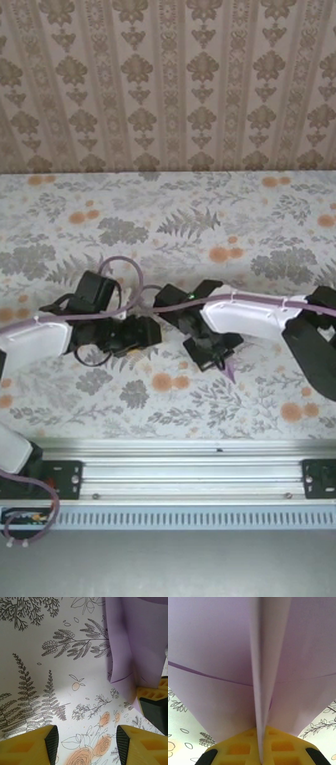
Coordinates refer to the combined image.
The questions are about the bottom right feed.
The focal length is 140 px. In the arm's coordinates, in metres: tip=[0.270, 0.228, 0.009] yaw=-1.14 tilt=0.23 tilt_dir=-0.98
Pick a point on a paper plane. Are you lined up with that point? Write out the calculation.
Paper plane: pixel (215, 648)
Spot straight below the gripper: (260, 732)
Error right in the picture ~ -0.022 m
Error up in the picture ~ 0.057 m
Picture right, in the arm's axes = (cos(yaw), sin(yaw)) = (cos(-1.14), sin(-1.14)) = (0.418, -0.909)
Picture up, in the arm's axes = (-sin(yaw), cos(yaw)) = (0.909, 0.418)
Move = error right * picture right + error up * picture up = -0.022 * (0.418, -0.909) + 0.057 * (0.909, 0.418) = (0.043, 0.044) m
New position = tip + move = (0.270, 0.228) + (0.043, 0.044) = (0.313, 0.272) m
Distance to move = sqrt(0.043**2 + 0.044**2) = 0.062 m
Lined up (within 0.02 m)? 0.062 >= 0.02, so no
